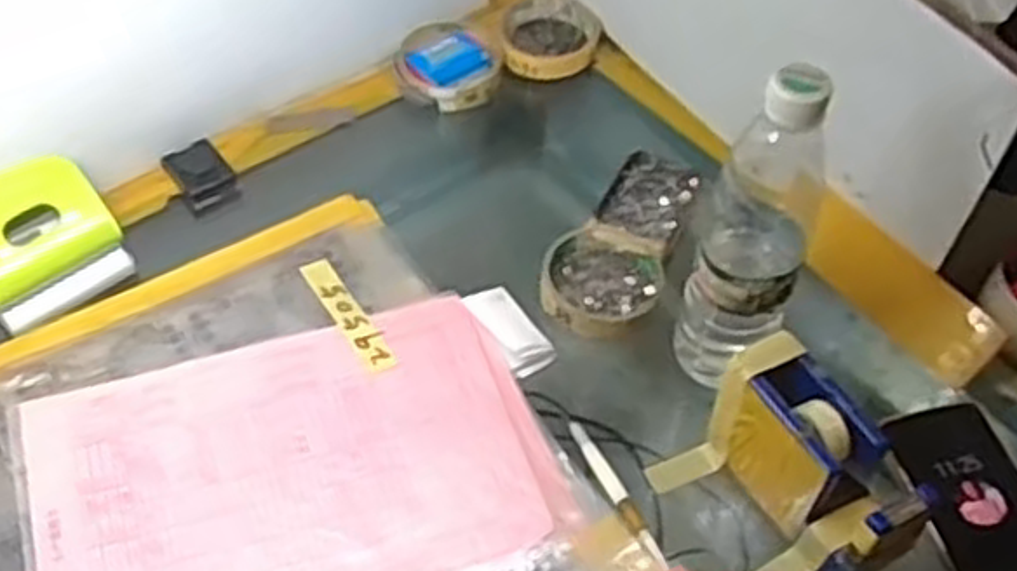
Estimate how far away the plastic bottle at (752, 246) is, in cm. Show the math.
Endpoints: (799, 63), (709, 388)
Real size ≈ 20.3 cm
Apparent size = √((799 − 709)² + (388 − 63)²) = 337 px
Focal length ≈ 1110 px
Distance from the camera = focal length × real size / apparent size = 1110 × 20.3 / 337 = 66.9 cm
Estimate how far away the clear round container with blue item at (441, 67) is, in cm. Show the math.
Endpoints: (395, 67), (501, 67)
Real size ≈ 8.7 cm
Apparent size = 501 − 395 = 106 px
Distance from the camera = focal length × real size / apparent size = 1110 × 8.7 / 106 = 91.1 cm
